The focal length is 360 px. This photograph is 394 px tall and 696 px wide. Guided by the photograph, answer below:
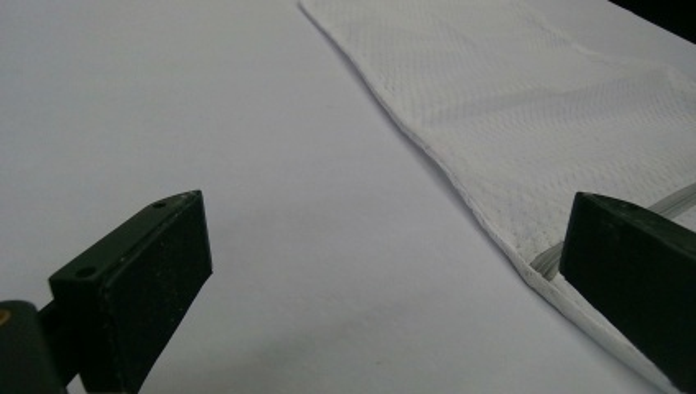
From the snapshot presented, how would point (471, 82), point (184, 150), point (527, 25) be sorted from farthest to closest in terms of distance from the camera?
point (527, 25) → point (471, 82) → point (184, 150)

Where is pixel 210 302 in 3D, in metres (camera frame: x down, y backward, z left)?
(0.042, -0.141, 0.055)

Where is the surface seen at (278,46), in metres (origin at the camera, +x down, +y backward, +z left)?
(-0.119, -0.281, 0.055)

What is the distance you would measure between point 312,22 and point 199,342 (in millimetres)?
286

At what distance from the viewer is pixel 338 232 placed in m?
0.174

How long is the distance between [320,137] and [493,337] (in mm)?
141

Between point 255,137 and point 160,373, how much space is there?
5.14 inches

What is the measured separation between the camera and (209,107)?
0.724 ft

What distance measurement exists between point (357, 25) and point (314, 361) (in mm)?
296

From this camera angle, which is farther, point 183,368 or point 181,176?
point 181,176

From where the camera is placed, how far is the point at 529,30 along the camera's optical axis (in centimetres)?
39.3

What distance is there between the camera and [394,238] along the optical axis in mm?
176

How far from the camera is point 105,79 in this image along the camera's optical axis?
224mm

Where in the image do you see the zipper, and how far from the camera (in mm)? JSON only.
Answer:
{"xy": [673, 201], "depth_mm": 230}

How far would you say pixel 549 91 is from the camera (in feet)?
0.996

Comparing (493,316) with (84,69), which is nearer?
(493,316)

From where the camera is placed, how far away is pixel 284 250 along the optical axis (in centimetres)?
16.2

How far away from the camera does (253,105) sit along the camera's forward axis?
0.750 ft
